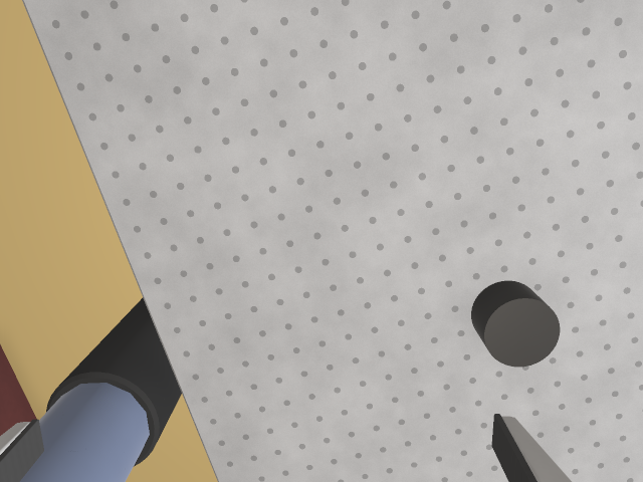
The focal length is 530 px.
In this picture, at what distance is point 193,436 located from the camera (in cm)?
153.5

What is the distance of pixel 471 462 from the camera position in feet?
1.44

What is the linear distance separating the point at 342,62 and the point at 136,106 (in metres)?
0.15

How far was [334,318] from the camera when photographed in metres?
0.41

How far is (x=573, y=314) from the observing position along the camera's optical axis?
403mm

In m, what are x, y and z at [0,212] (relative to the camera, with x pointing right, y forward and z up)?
(-0.835, 1.371, 0.074)

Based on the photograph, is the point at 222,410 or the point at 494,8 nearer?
the point at 494,8

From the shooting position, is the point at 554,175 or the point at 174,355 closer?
the point at 554,175

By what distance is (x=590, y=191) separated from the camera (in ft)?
1.24

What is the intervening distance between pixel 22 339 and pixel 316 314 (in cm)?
136.0

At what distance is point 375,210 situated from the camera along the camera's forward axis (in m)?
0.39

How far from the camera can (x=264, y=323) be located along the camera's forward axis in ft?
1.34

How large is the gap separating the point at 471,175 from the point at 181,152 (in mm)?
208

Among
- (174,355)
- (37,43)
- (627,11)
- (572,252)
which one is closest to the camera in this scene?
(627,11)

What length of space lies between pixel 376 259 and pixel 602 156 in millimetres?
175

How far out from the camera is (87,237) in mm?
1384

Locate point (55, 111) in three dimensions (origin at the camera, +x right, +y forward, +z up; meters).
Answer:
(-0.656, 1.302, 0.319)

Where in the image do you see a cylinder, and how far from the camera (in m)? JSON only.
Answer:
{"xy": [514, 323], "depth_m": 0.367}
